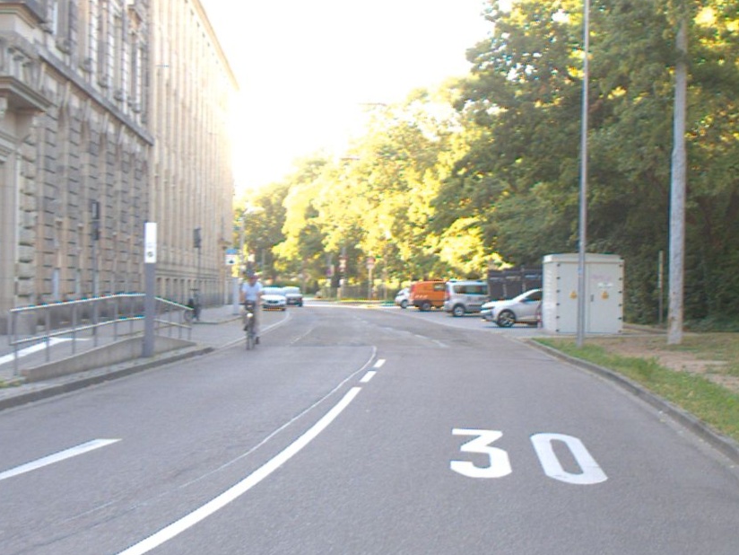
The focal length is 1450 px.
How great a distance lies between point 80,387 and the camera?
2054 centimetres

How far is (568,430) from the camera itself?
1573 cm

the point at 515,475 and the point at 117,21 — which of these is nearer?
the point at 515,475

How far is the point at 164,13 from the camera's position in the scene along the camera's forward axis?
2478 inches

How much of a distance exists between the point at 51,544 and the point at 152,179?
172ft

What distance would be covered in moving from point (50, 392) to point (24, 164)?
12059mm

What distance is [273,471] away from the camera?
1148 centimetres

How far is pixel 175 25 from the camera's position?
68.9 meters

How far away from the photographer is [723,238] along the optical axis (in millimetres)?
48722

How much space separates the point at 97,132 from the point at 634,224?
2076 centimetres

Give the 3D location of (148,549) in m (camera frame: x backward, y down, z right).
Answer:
(-8.09, 1.45, -1.24)

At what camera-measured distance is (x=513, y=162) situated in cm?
5244

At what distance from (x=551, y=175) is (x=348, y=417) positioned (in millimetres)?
37590

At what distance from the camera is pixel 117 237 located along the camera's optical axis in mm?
51546

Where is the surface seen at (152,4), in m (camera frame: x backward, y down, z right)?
(-59.21, -10.69, -8.94)

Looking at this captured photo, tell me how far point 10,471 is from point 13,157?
1804cm

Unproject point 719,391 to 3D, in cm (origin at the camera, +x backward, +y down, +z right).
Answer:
(-2032, 149, 481)

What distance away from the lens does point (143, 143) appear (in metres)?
56.9

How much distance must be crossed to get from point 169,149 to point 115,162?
571 inches
